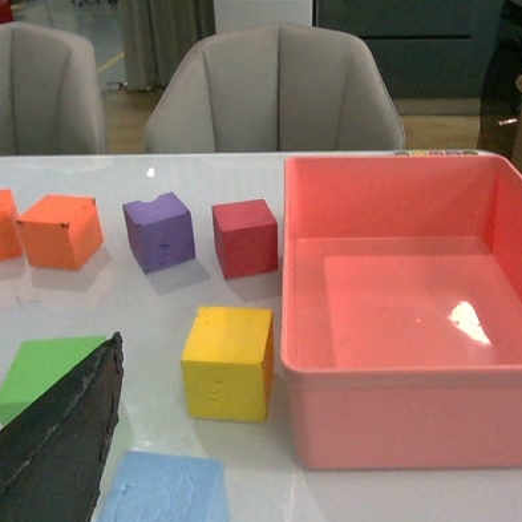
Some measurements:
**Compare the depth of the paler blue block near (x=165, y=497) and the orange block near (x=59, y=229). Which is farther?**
orange block

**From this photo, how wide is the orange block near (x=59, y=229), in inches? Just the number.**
3.5

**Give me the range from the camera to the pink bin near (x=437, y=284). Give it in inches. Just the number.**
21.6

